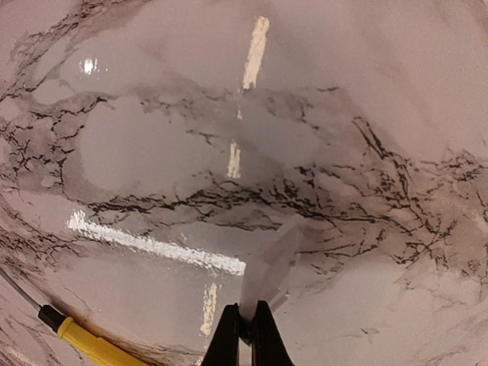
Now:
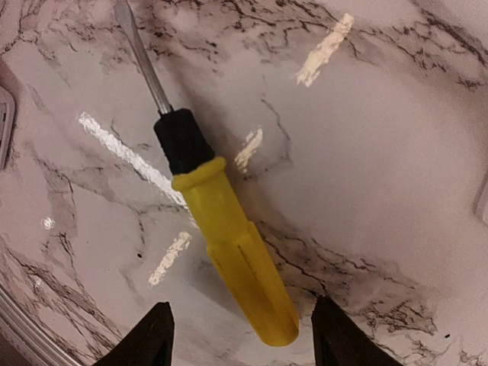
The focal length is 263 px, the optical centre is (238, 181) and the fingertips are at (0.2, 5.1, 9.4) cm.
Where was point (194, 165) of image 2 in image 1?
[58, 326]
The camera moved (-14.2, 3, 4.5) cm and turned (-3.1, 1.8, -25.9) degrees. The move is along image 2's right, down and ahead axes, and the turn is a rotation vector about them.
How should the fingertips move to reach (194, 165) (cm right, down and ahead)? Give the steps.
In image 1: (58, 326)
Lens distortion: too large to triangulate
Depth by eye ≈ 7.9 cm
Right of the camera = (x − centre x) × depth ÷ focal length = (194 − 238) × 7.9 ÷ 263 = -1.3 cm
Down from the camera = (y − centre y) × depth ÷ focal length = (165 − 181) × 7.9 ÷ 263 = -0.5 cm
From the fingertips = (right, down, depth) − fingertips = (-1.3, -0.5, 7.9) − (0.2, 5.1, 9.4) = (-1.5, -5.6, -1.5) cm
Would the fingertips close on that exact spot? no
